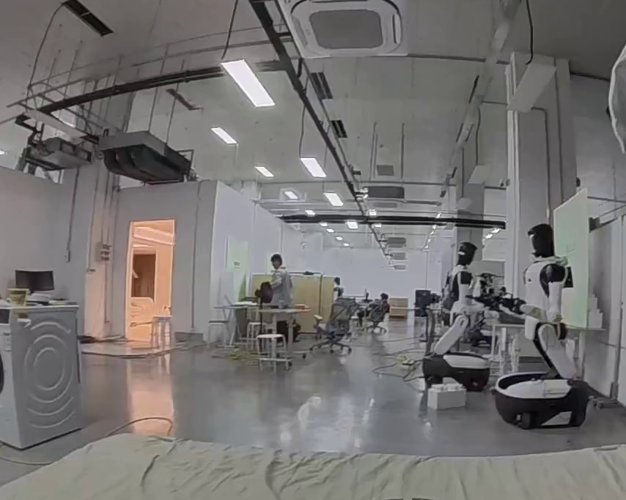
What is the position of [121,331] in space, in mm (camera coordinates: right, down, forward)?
(-3653, 1385, 7346)

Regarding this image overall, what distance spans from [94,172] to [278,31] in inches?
186.86

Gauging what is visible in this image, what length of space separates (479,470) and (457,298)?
333.8 cm

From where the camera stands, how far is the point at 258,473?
96.4 centimetres

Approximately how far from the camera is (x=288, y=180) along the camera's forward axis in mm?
8450

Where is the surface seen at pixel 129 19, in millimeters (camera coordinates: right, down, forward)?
(-3087, -3748, 5854)

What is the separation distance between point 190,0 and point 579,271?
6291 mm

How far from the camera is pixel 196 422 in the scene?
303.2cm

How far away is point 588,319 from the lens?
3301mm

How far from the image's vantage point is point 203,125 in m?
8.340

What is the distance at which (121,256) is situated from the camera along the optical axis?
25.115ft

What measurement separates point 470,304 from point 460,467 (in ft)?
10.370

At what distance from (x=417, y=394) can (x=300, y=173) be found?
559.5cm

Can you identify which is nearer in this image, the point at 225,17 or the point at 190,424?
the point at 190,424

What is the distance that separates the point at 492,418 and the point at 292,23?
3761 millimetres

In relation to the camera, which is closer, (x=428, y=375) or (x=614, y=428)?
(x=614, y=428)

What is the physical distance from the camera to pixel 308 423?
3035 mm

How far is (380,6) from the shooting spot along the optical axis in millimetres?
3080

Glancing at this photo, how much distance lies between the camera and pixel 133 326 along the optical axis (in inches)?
291.31

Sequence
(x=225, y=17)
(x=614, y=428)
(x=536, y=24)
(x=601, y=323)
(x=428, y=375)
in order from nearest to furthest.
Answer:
(x=614, y=428), (x=601, y=323), (x=428, y=375), (x=536, y=24), (x=225, y=17)

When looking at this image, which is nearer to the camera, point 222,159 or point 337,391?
point 337,391

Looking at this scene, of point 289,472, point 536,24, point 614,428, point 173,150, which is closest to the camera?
point 289,472

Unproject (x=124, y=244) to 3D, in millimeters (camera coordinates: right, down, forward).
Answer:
(-3643, -201, 7702)
